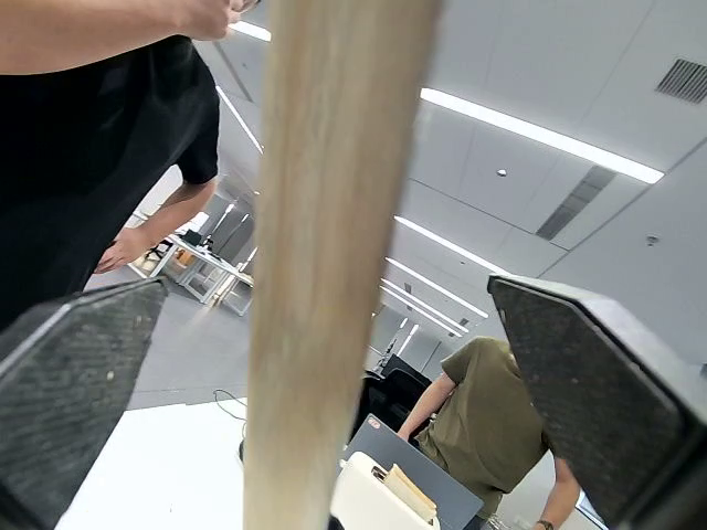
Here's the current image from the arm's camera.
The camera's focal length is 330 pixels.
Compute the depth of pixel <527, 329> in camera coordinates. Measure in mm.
About 77 millimeters.
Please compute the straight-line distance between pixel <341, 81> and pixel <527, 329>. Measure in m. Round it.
About 0.07 meters apart.
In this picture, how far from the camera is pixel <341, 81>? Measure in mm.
Maybe 53 millimeters.
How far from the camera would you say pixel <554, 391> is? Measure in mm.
Around 67 millimeters.
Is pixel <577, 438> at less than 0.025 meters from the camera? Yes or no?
No.
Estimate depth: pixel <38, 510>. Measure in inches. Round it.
It's 2 inches away.
